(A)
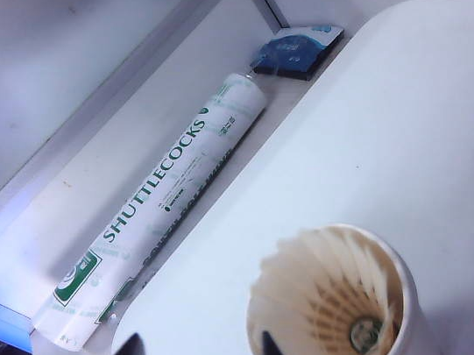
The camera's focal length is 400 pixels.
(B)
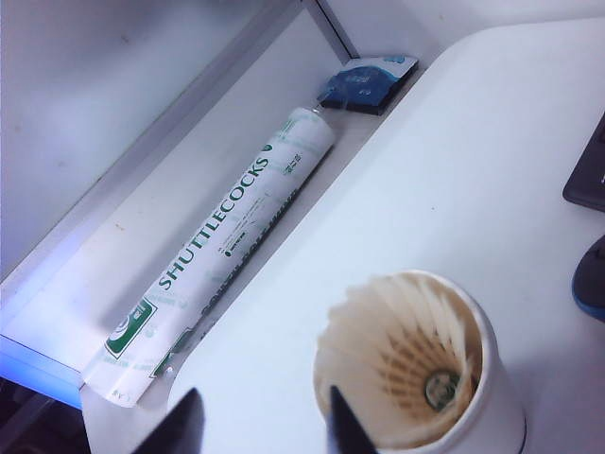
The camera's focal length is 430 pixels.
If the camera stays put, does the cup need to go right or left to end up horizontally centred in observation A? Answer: Left.
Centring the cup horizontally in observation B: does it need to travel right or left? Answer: Left.
